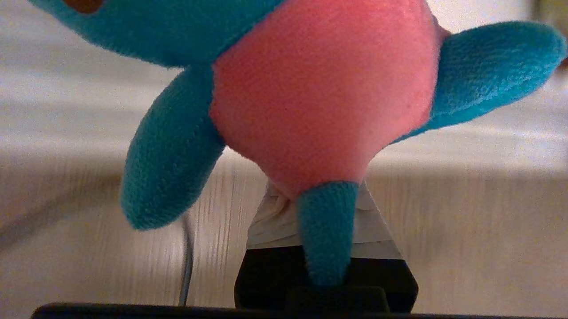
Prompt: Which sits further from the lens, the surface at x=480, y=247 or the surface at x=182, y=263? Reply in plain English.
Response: The surface at x=480, y=247 is farther.

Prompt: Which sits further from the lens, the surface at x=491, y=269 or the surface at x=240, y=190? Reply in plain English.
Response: The surface at x=491, y=269 is farther.

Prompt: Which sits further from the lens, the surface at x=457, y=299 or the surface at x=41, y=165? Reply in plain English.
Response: The surface at x=457, y=299 is farther.

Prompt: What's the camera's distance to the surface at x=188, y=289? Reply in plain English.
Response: About 385mm from the camera.

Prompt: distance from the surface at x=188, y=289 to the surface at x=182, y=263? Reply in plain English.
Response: Somewhere around 43mm.

